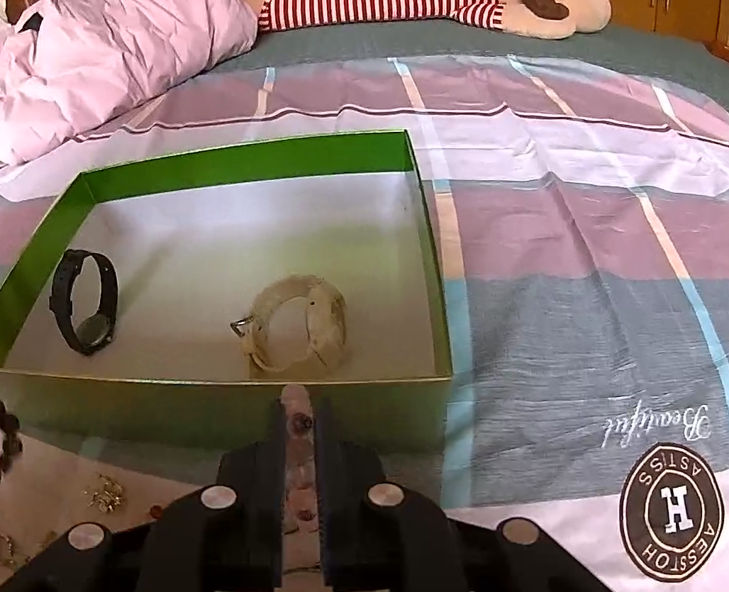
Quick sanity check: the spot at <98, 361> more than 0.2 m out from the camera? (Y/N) Y.
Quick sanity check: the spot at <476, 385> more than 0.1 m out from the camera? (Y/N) Y.
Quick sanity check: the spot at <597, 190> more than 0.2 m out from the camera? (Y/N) Y.
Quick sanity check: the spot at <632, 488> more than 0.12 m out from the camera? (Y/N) Y.
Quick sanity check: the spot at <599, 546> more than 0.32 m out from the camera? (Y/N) N.
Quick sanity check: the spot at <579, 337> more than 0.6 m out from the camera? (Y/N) N.
